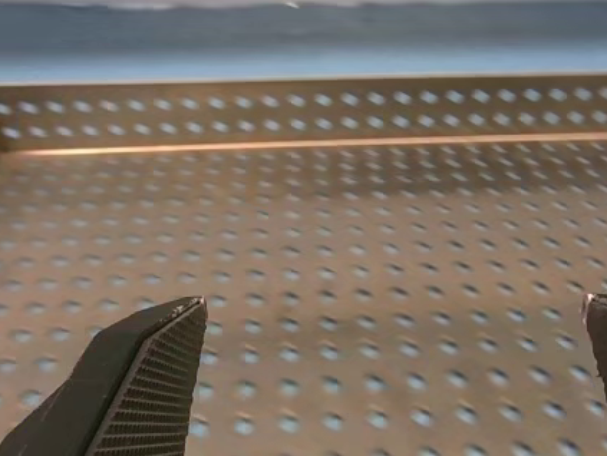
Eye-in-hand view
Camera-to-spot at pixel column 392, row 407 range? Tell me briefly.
208 mm, roughly.
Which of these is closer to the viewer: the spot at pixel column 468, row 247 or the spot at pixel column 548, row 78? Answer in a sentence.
It looks like the spot at pixel column 468, row 247 is nearer.
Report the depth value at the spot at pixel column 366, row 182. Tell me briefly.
328 mm or so.
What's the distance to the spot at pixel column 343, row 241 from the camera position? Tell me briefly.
About 288 mm.
